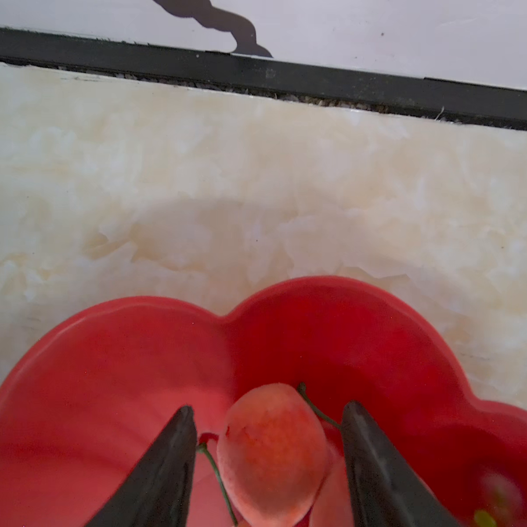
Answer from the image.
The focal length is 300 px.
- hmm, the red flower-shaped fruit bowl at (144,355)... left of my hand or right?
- I'd say left.
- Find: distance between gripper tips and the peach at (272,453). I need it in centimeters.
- About 1.7 centimeters.
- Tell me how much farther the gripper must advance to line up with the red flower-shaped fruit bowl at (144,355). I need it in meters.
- Something like 0.016 meters.
